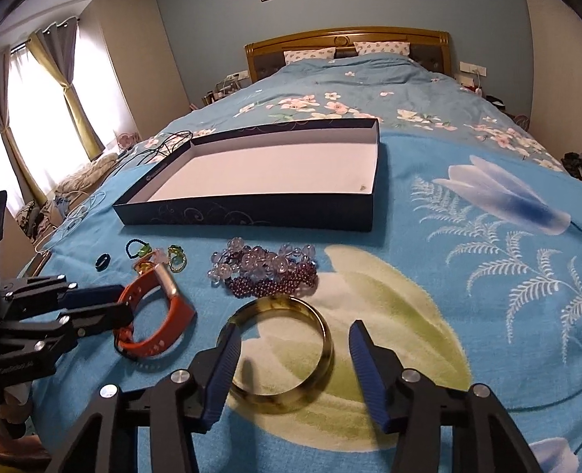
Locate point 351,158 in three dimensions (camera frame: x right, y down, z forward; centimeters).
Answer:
(6.8, -8.8, 27.0)

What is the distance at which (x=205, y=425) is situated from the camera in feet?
0.193

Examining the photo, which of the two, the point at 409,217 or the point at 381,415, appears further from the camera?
the point at 409,217

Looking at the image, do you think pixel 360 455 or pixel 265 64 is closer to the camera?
pixel 360 455

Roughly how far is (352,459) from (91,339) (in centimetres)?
20.9

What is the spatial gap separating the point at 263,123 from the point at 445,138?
44.6cm

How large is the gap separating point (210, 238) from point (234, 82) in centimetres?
264.8

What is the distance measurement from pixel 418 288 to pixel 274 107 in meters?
0.700

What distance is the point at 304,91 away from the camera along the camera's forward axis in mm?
878

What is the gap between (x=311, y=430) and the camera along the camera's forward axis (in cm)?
8.8

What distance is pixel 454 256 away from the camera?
145mm

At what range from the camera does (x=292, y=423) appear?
9.2 cm

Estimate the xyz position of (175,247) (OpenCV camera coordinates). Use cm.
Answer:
(-9.8, 0.8, 19.8)

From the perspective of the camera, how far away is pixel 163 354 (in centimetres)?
13.2

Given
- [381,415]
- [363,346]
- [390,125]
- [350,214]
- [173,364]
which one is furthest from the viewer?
[390,125]

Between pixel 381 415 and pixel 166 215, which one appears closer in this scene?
pixel 381 415

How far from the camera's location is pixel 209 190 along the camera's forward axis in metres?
0.280

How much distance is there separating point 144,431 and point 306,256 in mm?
151

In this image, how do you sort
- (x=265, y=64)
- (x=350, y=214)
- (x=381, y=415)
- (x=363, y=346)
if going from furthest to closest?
(x=265, y=64) > (x=350, y=214) > (x=363, y=346) > (x=381, y=415)

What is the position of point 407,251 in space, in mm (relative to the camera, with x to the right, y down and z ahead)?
(79, 9, 157)

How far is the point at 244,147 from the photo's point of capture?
359 mm

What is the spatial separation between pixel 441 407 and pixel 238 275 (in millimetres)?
143

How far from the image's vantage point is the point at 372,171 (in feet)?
0.797
